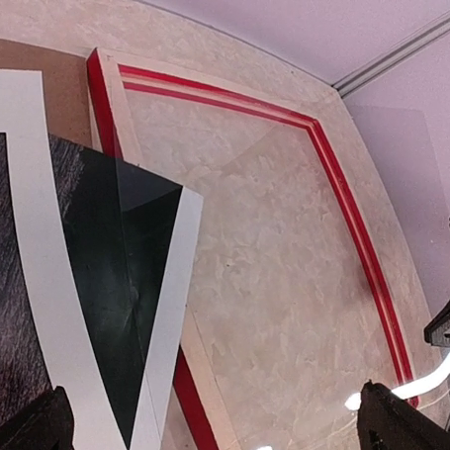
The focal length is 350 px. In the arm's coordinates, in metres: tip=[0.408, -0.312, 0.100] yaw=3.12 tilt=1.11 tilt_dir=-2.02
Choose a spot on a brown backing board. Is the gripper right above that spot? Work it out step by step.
Brown backing board: pixel (15, 54)
Going straight down, the gripper lands at: (100, 407)
Error right in the picture ≈ -0.099 m
Error up in the picture ≈ 0.202 m
Picture right, in the arm's axes = (cos(yaw), sin(yaw)) = (cos(3.12), sin(3.12)) = (-1.000, 0.022)
Picture up, in the arm's axes = (-sin(yaw), cos(yaw)) = (-0.022, -1.000)
Move = error right * picture right + error up * picture up = -0.099 * (-1.000, 0.022) + 0.202 * (-0.022, -1.000) = (0.095, -0.204) m
Goal = tip + move = (0.408, -0.312) + (0.095, -0.204) = (0.503, -0.516) m
Length of the move = sqrt(0.095^2 + (-0.204)^2) = 0.225 m
Lined up (within 0.02 m)? 0.225 >= 0.02, so no
